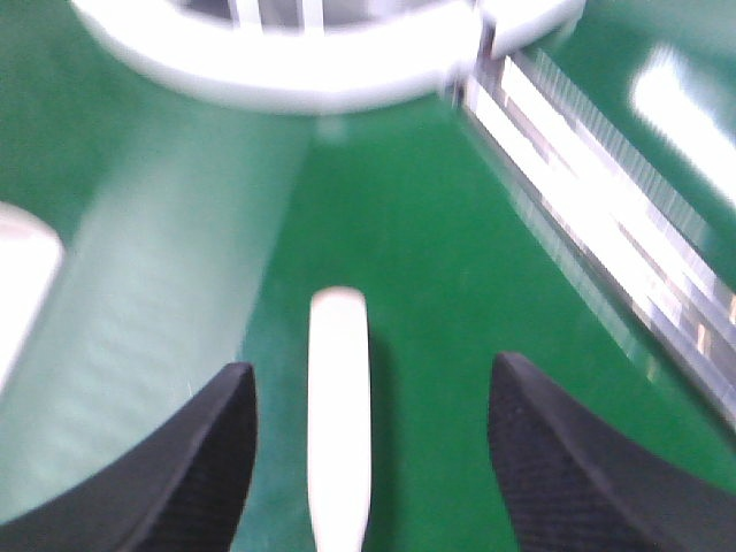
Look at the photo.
**Question:** Of the surface at (x=397, y=446) and the surface at (x=135, y=483), which sits deeper in the scene?
**Answer:** the surface at (x=397, y=446)

**Question:** From the camera's viewpoint, is the surface at (x=286, y=496) closer in than the surface at (x=344, y=146)?
**Answer:** yes

**Question:** Looking at this photo, would you say the surface at (x=248, y=429) is nearer to the camera than the surface at (x=129, y=273)?
**Answer:** yes

**Question:** Range to the surface at (x=604, y=416)?
**Answer:** roughly 0.412 metres

**Question:** how far is it the surface at (x=604, y=416) to the surface at (x=135, y=483)
**Answer:** roughly 0.404 metres

**Question:** how far away is the surface at (x=286, y=496) from the surface at (x=397, y=446)
**Answer:** roughly 0.081 metres

